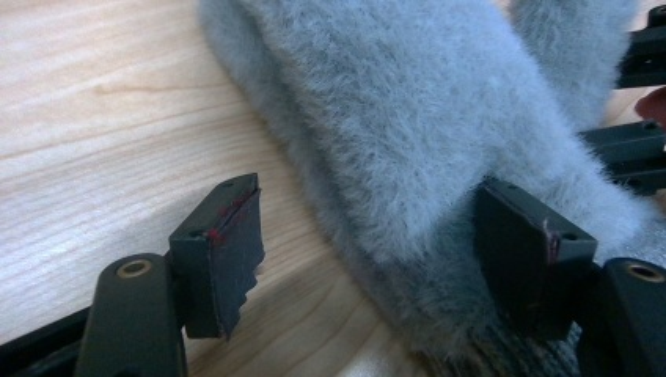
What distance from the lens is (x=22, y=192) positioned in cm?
9.7

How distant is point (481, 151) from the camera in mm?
90

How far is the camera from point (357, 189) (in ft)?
0.292

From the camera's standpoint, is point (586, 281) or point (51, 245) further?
point (51, 245)

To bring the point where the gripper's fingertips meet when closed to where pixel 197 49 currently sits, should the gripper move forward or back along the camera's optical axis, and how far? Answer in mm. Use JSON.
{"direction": "forward", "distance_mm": 19}

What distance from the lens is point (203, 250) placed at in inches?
2.53

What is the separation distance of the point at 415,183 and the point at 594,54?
73 millimetres

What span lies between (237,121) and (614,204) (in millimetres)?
119

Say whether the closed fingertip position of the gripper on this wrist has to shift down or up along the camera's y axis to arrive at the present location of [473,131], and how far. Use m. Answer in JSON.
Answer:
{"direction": "up", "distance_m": 0.023}

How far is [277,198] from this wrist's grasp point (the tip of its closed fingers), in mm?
30

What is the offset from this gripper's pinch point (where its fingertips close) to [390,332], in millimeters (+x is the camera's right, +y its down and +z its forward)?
(10, 41, 1)

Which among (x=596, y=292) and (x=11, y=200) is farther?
(x=11, y=200)

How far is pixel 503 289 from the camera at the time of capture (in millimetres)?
81

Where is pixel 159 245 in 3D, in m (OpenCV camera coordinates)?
(-0.053, 0.017, 0.103)

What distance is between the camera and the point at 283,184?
0.122 metres

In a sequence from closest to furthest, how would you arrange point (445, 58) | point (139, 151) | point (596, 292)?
point (596, 292) → point (445, 58) → point (139, 151)

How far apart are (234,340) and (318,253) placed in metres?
0.037

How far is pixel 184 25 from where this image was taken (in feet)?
0.440

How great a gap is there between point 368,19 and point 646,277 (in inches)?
3.08

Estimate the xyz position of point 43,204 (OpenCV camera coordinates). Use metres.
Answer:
(-0.084, 0.005, 0.098)

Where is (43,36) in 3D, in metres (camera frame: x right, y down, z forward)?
(-0.099, -0.052, 0.116)

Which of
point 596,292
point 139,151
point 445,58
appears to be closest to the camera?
point 596,292

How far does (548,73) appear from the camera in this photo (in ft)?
0.348

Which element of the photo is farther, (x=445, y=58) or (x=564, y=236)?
(x=445, y=58)

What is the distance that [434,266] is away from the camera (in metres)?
0.090

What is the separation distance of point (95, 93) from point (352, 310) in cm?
11.3
